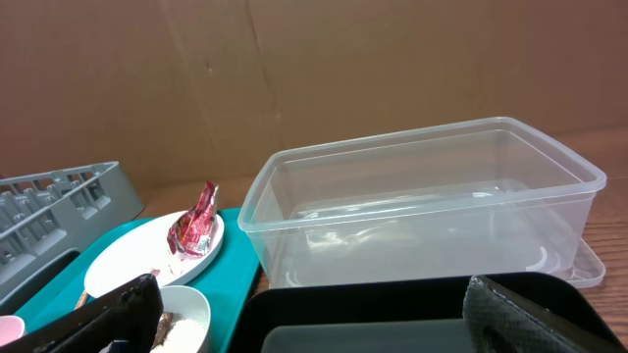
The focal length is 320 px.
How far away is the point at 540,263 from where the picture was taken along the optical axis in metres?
0.30

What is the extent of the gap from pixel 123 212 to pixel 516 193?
0.60 metres

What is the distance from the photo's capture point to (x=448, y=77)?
54.3 cm

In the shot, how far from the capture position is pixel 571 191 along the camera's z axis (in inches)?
9.62

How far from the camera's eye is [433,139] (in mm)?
417

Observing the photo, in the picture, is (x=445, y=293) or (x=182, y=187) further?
(x=182, y=187)

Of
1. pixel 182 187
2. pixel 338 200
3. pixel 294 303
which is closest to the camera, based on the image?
pixel 294 303

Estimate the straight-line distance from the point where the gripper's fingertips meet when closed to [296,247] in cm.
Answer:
20.8

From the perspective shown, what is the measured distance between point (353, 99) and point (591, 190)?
39.3 cm

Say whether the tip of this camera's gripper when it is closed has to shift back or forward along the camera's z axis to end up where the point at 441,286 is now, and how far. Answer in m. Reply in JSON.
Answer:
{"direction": "forward", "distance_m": 0.171}

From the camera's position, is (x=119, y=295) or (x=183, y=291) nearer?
(x=119, y=295)

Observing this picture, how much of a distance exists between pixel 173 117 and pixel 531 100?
66.2 centimetres

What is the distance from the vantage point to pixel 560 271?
11.39 inches

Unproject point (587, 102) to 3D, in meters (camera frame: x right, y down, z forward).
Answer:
(0.468, -0.123, 0.535)

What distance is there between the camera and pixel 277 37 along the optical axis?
54.5 cm

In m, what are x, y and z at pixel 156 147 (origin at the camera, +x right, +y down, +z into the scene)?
(-0.328, -0.058, 0.672)

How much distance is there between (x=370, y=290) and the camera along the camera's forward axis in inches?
10.93

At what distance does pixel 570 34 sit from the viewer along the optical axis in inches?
19.44

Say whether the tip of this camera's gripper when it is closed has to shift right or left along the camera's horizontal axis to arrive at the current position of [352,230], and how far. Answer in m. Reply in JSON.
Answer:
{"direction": "right", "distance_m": 0.037}

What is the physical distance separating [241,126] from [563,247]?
52.5cm

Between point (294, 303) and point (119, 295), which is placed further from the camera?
point (294, 303)

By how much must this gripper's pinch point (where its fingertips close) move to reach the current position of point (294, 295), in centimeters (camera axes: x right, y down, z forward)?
(-1.5, 7.7, 19.9)

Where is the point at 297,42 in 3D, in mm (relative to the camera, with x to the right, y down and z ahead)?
(-23, -227, 544)

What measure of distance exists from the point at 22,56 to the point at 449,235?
0.82 metres

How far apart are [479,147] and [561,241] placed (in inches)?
6.49

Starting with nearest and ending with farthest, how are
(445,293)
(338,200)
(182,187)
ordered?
(445,293)
(338,200)
(182,187)

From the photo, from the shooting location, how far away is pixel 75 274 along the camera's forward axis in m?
0.46
